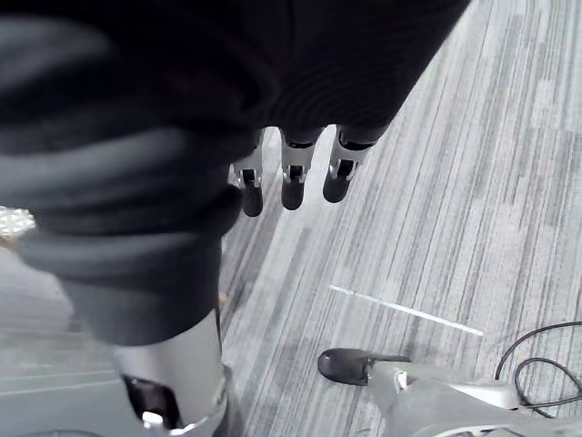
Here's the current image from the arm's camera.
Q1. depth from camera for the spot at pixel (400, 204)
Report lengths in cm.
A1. about 65.8 cm

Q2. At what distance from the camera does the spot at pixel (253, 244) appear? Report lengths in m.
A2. about 0.768 m

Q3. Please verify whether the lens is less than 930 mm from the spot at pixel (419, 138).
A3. yes

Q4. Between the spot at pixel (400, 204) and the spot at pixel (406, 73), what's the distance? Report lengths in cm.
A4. about 63.8 cm

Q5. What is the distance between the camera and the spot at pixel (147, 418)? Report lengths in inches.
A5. about 2.7 in

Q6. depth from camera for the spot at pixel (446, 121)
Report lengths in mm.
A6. about 679 mm

